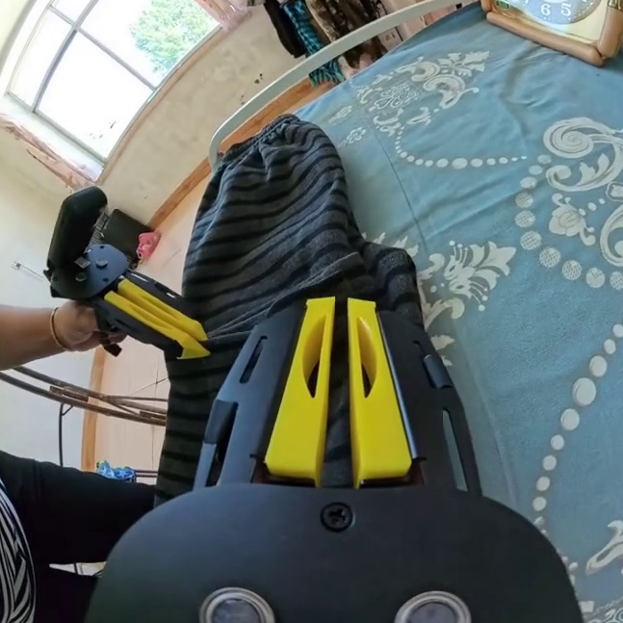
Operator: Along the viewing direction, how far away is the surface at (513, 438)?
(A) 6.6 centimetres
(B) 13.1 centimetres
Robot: B
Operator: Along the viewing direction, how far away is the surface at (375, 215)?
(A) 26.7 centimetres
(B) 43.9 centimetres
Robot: A
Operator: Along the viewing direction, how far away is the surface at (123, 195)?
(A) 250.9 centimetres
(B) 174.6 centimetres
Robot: A
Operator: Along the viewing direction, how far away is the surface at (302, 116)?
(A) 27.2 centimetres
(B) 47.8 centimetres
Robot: B
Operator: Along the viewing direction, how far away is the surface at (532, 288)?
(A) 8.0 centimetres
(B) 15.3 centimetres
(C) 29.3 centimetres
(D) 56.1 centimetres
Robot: B
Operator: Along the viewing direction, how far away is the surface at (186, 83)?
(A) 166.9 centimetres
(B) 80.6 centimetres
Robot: A
